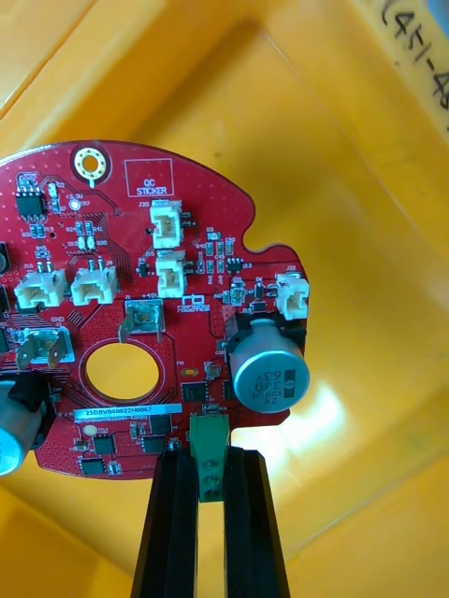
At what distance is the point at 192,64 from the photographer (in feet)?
0.544

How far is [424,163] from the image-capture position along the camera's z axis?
182 millimetres

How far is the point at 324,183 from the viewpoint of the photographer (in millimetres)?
184

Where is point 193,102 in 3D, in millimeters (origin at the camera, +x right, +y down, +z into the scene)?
(-11, -89, 174)

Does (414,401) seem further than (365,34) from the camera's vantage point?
Yes

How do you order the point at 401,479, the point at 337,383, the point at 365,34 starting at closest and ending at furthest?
the point at 365,34
the point at 337,383
the point at 401,479

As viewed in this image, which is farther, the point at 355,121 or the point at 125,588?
the point at 125,588

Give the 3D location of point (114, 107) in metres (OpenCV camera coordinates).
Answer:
(-0.046, -0.083, 0.166)

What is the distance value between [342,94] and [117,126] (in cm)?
10.8

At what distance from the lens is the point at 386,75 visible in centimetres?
17.3

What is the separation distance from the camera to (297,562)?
0.261 m

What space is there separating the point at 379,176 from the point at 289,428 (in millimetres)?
155

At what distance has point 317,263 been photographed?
0.646 ft

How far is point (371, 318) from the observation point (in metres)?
0.206

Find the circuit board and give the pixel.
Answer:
(159, 308)

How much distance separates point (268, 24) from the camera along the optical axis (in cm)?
16.4

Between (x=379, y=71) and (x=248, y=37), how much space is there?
0.212 ft

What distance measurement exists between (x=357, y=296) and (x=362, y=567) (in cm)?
20.2
